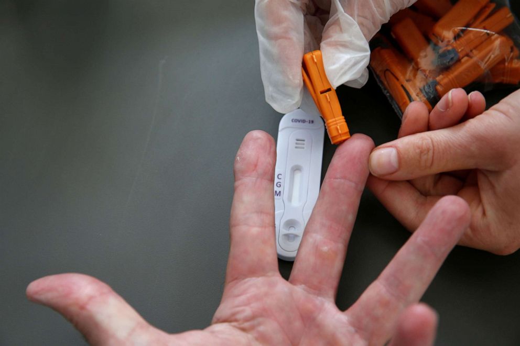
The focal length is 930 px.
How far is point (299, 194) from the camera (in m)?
0.40
